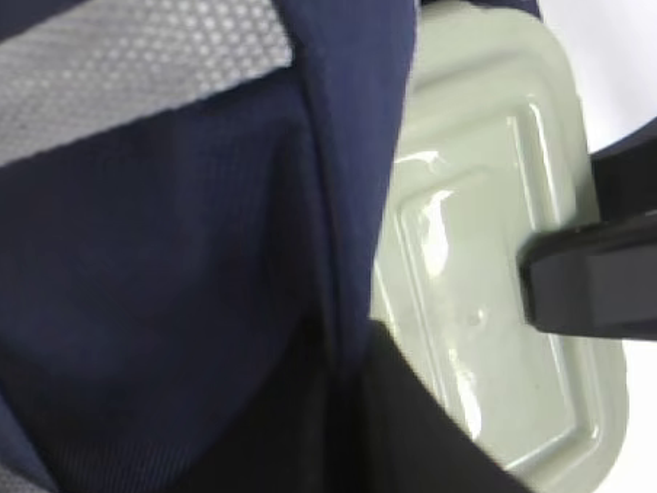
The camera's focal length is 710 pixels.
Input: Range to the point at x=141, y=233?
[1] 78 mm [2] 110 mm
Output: [2]
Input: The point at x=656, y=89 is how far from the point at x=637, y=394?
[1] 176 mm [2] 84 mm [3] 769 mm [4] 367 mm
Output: [1]
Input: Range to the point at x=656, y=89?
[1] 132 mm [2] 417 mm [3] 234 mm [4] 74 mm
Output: [2]
